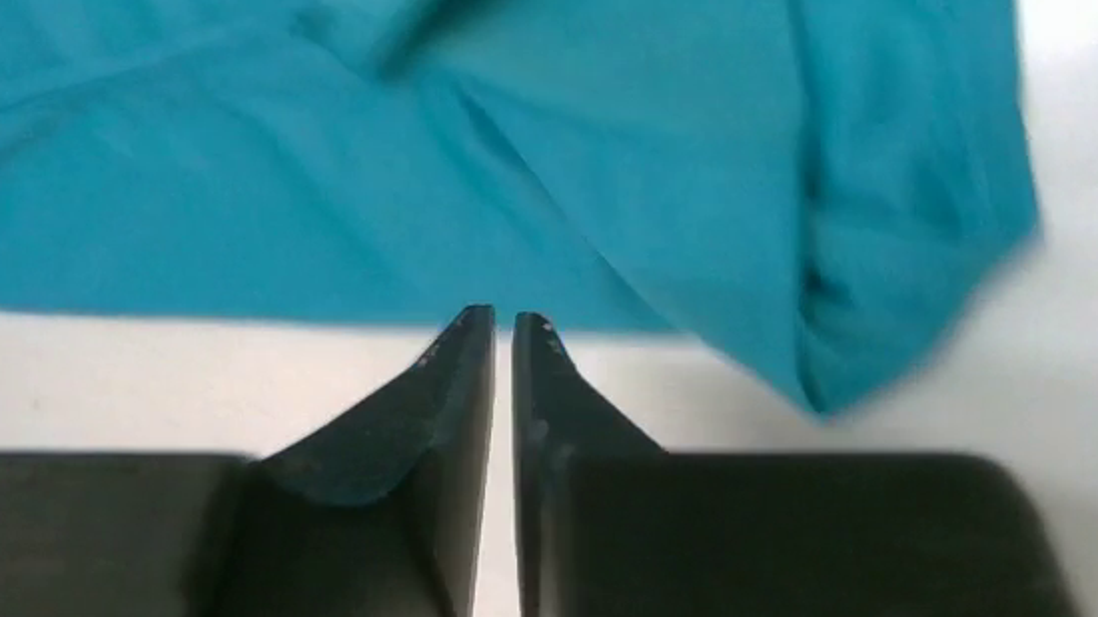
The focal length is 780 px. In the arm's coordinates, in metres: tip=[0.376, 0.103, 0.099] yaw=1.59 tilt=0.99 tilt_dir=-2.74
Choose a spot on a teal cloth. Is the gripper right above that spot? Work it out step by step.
Teal cloth: pixel (274, 36)
Going straight down, the gripper lands at: (647, 308)
Offset right in the image ≈ -0.141 m
Offset up in the image ≈ 0.093 m
Image right, in the arm's axes = (cos(yaw), sin(yaw)) = (cos(1.59), sin(1.59)) = (-0.019, 1.000)
Image up, in the arm's axes = (-sin(yaw), cos(yaw)) = (-1.000, -0.019)
Move = offset right × image right + offset up × image up = -0.141 × (-0.019, 1.000) + 0.093 × (-1.000, -0.019) = (-0.090, -0.143) m
Goal = tip + move = (0.376, 0.103) + (-0.090, -0.143) = (0.286, -0.040) m
Length of the move = √((-0.090)² + (-0.143)²) = 0.169 m
Lined up (within 0.02 m)? 0.169 ≥ 0.02, so no
